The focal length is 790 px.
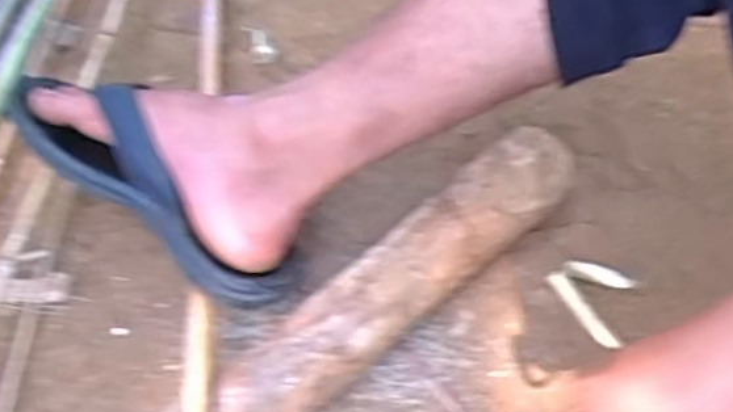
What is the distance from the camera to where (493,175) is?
616 mm

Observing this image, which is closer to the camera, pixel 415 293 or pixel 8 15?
pixel 415 293

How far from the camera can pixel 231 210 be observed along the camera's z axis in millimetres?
545

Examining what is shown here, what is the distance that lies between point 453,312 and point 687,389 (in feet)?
0.989

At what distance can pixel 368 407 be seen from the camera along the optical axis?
572 mm

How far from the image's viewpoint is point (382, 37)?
1.721 ft

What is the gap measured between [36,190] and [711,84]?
2.074 feet

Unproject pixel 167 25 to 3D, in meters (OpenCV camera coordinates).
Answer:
(-0.211, -0.191, 0.832)

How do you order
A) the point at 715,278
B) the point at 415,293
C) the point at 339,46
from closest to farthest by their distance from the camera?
the point at 415,293 → the point at 715,278 → the point at 339,46

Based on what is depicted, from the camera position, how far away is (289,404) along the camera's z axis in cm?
52.6

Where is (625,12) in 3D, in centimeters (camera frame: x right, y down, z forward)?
(15.6, -11.7, 47.5)

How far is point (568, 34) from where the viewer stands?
488mm

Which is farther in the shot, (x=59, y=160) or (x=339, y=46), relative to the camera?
(x=339, y=46)

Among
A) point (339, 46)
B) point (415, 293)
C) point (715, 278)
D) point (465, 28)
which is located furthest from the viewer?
point (339, 46)

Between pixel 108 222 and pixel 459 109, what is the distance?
0.325m

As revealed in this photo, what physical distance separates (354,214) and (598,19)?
0.274 metres

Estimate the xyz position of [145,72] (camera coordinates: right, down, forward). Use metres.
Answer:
(-0.225, -0.135, 0.796)

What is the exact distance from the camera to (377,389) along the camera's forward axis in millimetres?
581

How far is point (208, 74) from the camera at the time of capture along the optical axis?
779mm

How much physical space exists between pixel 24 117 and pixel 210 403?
272mm

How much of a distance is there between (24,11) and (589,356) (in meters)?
0.674

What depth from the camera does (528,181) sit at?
0.629 meters

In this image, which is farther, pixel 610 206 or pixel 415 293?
pixel 610 206
